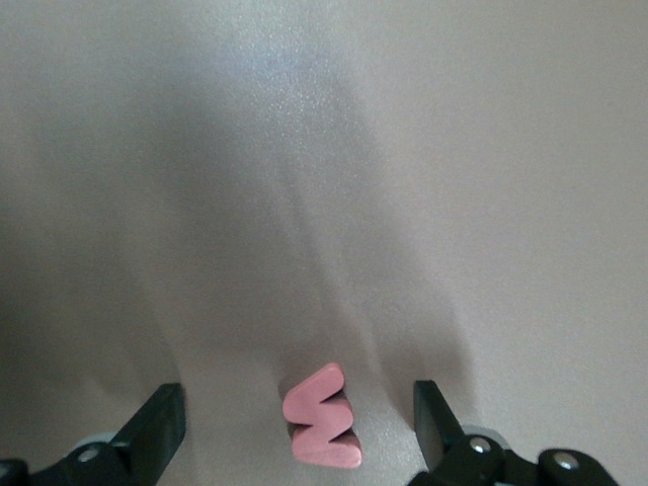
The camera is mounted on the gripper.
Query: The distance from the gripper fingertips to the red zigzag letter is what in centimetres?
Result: 3.1
